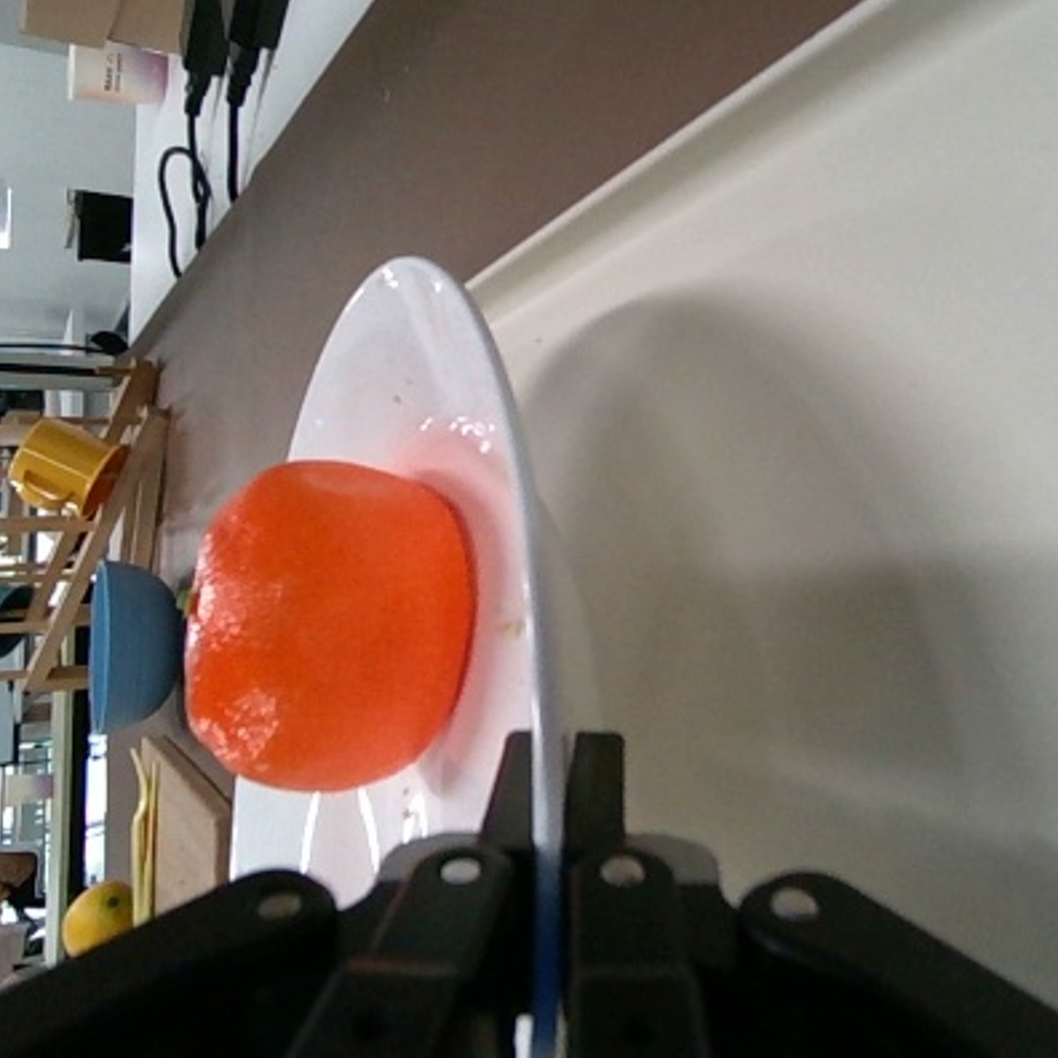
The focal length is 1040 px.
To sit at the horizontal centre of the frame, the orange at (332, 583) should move right.
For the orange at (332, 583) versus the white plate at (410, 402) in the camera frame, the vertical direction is down.
